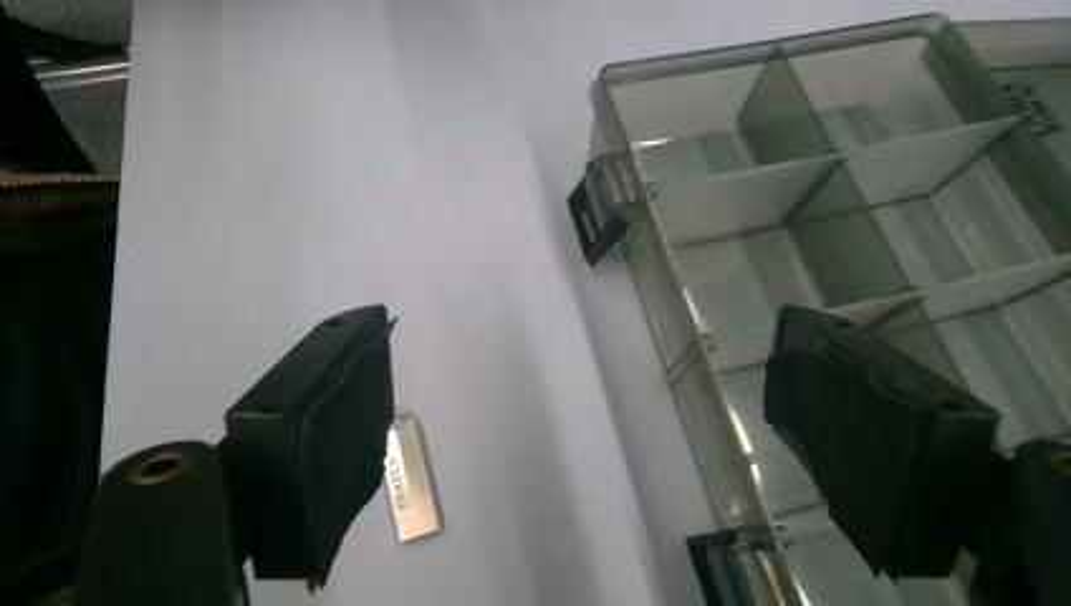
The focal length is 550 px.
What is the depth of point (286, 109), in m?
0.220
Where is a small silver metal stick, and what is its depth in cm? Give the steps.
Location: (412, 481)
Endpoints: (397, 412), (420, 536)
Span in the image = sqrt((420 - 397)^2 + (536 - 412)^2) = 126 px
Real span ≈ 3.8 cm
Depth = focal length * real span / span in the image = 550 * 3.8 / 126 = 16.6 cm
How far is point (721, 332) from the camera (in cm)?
18.7
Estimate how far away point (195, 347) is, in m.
0.181
